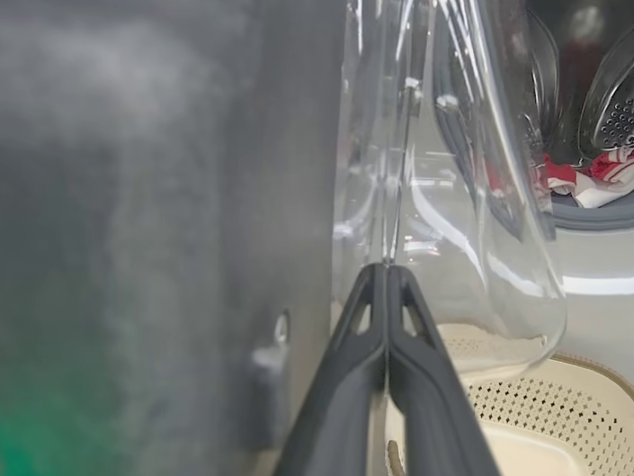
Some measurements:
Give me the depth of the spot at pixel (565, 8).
Around 62.4 centimetres.

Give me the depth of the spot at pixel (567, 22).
Around 63.5 centimetres.

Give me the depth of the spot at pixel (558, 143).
Around 72.5 centimetres.

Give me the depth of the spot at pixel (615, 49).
Around 62.7 centimetres.

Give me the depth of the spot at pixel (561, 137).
Around 72.4 centimetres.

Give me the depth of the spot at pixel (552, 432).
Around 55.8 centimetres.

